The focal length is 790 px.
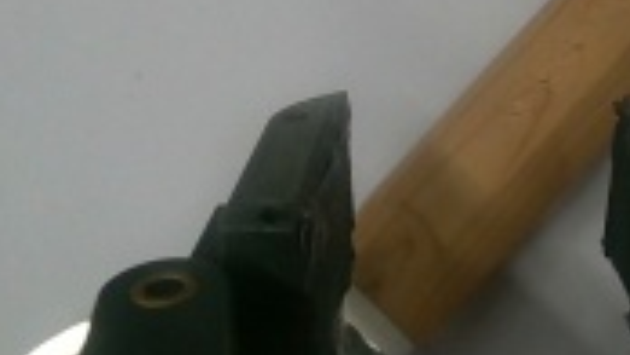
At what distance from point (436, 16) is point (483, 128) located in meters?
0.040

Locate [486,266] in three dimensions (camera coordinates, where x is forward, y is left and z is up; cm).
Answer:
(11.6, -2.6, -1.3)

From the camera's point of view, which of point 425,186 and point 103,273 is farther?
point 103,273

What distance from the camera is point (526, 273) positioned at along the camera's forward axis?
12.6 cm

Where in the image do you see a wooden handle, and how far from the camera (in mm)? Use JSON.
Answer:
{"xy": [581, 77], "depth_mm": 117}

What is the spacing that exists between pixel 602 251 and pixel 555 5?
4.1cm

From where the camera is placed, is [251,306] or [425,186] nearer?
[251,306]

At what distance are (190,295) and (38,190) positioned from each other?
0.326 ft

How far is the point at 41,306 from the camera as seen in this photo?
15.2cm

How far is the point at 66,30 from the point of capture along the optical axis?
176 mm

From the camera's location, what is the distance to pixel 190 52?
0.536 ft

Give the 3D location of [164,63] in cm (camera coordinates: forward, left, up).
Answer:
(16.4, 3.0, 2.3)

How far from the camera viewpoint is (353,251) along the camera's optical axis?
117mm

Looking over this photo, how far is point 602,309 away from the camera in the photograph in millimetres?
120

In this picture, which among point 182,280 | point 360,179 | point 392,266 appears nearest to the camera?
point 182,280

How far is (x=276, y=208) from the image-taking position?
7.9 cm

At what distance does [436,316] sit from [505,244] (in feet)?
0.049

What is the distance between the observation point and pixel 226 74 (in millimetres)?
159
